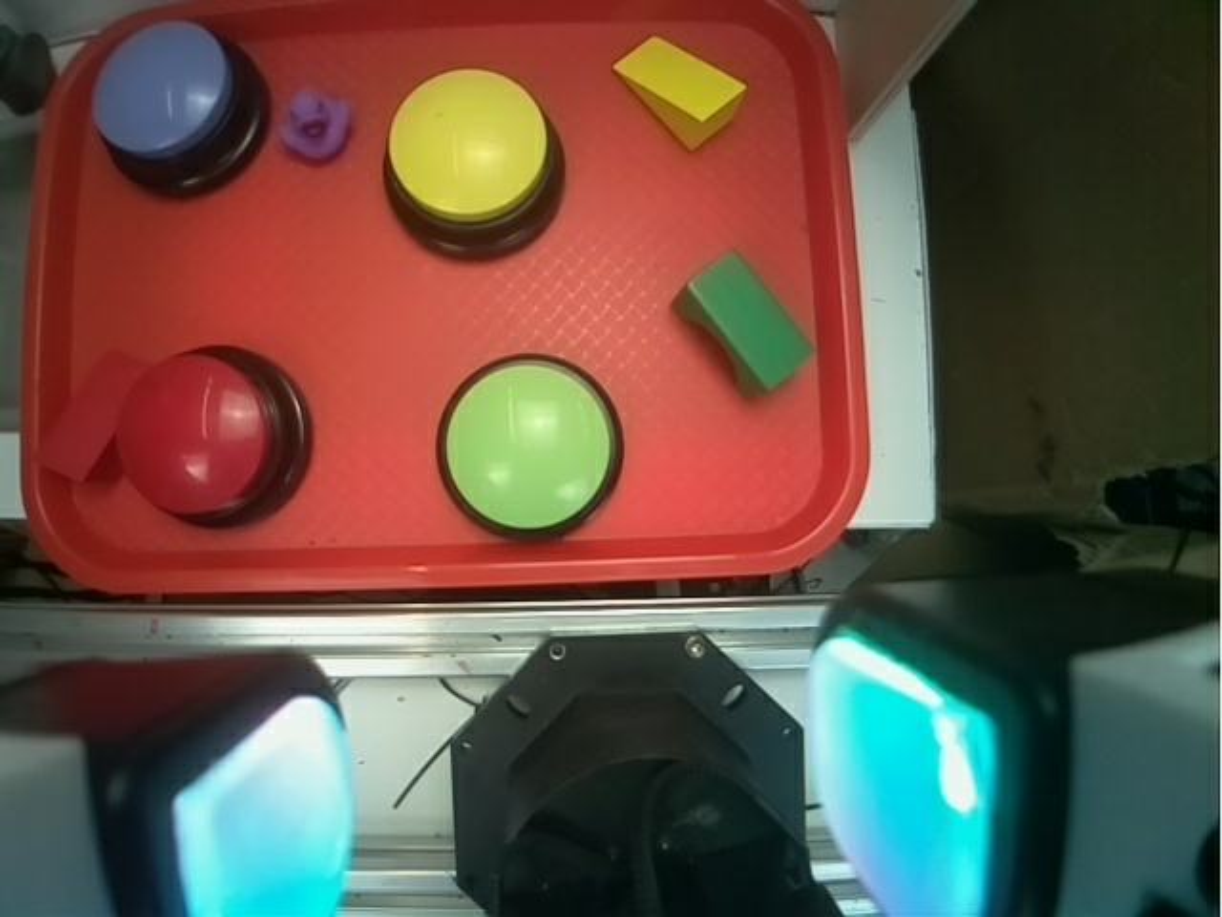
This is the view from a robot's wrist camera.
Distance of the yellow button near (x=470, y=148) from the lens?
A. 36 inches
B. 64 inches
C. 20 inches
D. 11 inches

D

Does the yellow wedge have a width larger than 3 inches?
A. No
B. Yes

A

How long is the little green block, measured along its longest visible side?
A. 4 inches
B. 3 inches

B

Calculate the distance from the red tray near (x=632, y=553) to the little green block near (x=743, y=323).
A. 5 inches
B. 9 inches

A

